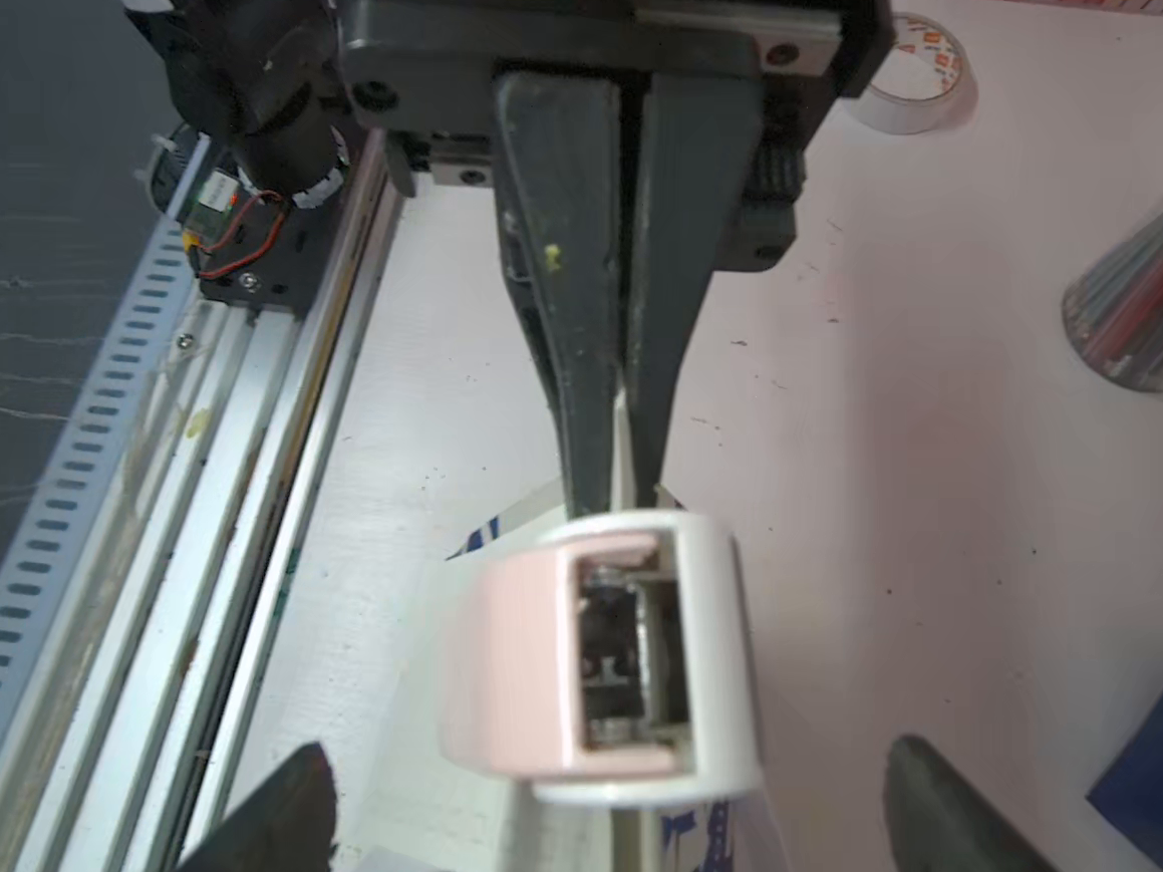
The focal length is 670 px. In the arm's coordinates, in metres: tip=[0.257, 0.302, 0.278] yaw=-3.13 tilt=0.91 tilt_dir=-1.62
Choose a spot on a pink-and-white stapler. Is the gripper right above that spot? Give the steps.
Pink-and-white stapler: at (602, 657)
Going straight down, the gripper lands at: (622, 777)
Offset right in the image ≈ -0.004 m
Offset up in the image ≈ 0.013 m
Image right, in the arm's axes = (cos(yaw), sin(yaw)) = (cos(-3.13), sin(-3.13)) = (-1.000, -0.012)
Image up, in the arm's axes = (-sin(yaw), cos(yaw)) = (0.012, -1.000)
Move = offset right × image right + offset up × image up = -0.004 × (-1.000, -0.012) + 0.013 × (0.012, -1.000) = (0.004, -0.013) m
Goal = tip + move = (0.257, 0.302) + (0.004, -0.013) = (0.261, 0.289) m
Length of the move = √(0.004² + (-0.013)²) = 0.014 m
Lined up (within 0.02 m)? 0.014 < 0.02, so yes
